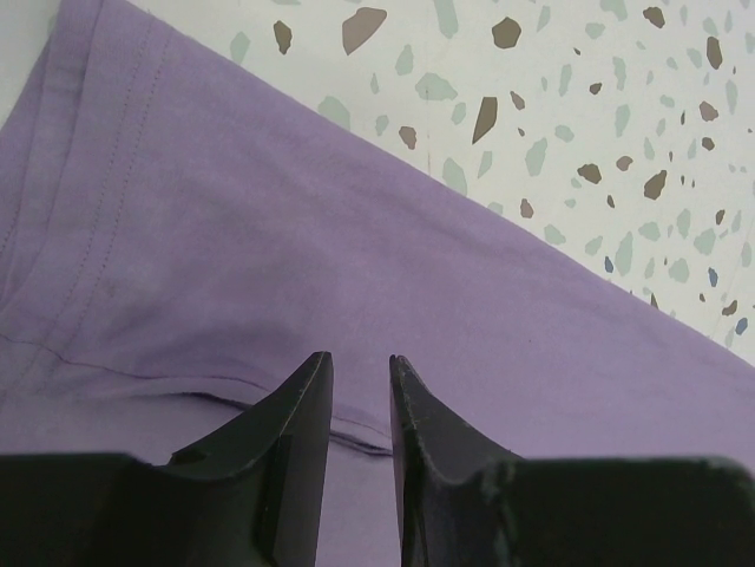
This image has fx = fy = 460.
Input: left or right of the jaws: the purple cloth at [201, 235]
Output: Left, I think.
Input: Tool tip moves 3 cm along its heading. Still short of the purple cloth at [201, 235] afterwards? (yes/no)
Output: yes
